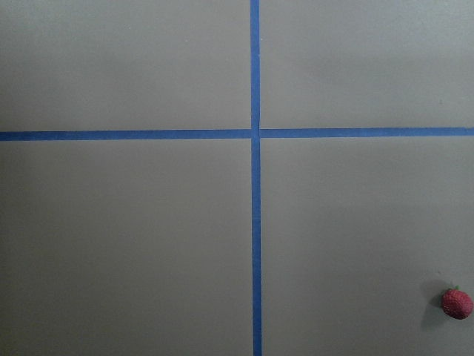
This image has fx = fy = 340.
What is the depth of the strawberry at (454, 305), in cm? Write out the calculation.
Actual size ≈ 3.0 cm
Opposite edges: (448, 315), (464, 292)
Size in pixels = sqrt((464 - 448)^2 + (315 - 292)^2) = 28 px
Distance = focal length * actual size / size in pixels = 340 * 3.0 / 28 = 36.4 cm
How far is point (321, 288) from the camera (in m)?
0.383
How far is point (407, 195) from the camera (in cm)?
38.0
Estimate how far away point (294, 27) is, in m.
0.369
